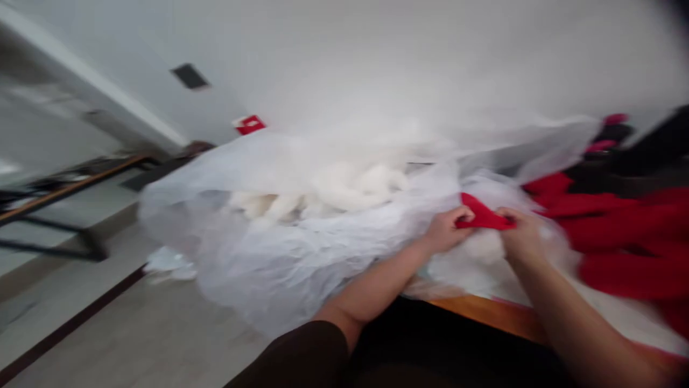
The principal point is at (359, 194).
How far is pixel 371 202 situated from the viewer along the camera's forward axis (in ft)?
1.209

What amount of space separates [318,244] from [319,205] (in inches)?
4.88

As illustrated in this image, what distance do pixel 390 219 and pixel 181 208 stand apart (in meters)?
0.547

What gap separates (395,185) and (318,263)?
0.275m

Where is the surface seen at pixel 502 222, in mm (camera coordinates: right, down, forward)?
(231, 60, 275)

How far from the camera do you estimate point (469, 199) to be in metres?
0.341

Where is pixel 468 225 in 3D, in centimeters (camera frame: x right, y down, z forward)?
(18.2, 6.8, 28.3)

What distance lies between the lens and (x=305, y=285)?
1.133ft

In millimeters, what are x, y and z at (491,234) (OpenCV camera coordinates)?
(208, 83, 267)

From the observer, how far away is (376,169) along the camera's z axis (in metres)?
0.370

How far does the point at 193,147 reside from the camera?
4.384ft

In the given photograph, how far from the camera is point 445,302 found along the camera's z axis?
29.3cm

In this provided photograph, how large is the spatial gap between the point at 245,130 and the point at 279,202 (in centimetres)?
60.6

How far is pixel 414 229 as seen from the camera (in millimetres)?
343

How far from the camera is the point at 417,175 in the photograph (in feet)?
1.418

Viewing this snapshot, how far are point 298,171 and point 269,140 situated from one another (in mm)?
139

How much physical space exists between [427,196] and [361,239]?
19.4cm

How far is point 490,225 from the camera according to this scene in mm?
274
